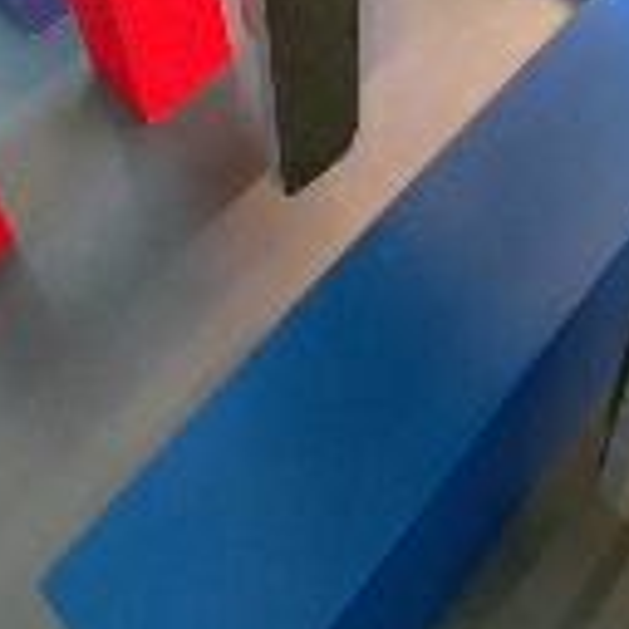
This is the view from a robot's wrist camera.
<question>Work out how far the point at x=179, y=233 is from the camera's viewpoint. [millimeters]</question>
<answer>About 203 mm.</answer>
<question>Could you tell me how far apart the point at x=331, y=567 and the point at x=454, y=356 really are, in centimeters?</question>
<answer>About 3.4 cm.</answer>
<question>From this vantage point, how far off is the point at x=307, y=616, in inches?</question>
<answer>About 4.2 in.</answer>
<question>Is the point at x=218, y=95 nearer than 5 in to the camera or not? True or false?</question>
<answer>False.</answer>
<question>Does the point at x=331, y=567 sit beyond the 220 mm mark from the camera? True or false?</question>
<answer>False.</answer>
